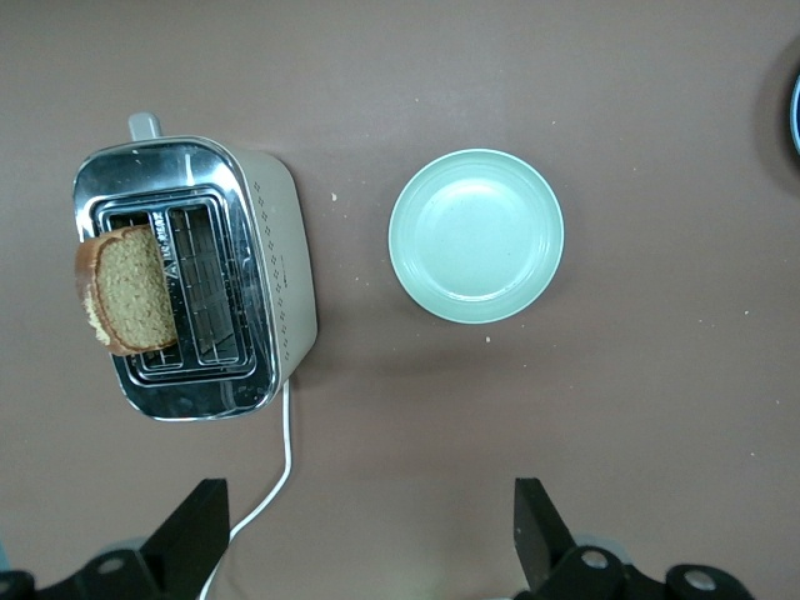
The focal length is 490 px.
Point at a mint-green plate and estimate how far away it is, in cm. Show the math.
Position in the image: (476, 225)
Opposite edges: (389, 236), (563, 236)
Apparent span = 563 − 389 = 174 px
Physical span ≈ 19.8 cm
Depth = focal length × physical span / apparent span = 490 × 19.8 / 174 = 55.8 cm
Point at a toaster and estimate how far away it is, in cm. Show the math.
Position in the image: (220, 206)
Opposite edges: (171, 137), (229, 416)
Apparent span = √((229 − 171)² + (416 − 137)²) = 285 px
Physical span ≈ 24.5 cm
Depth = focal length × physical span / apparent span = 490 × 24.5 / 285 = 42.1 cm
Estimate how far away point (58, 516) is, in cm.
68.6
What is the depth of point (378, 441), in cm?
64.0
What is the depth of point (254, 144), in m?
0.561
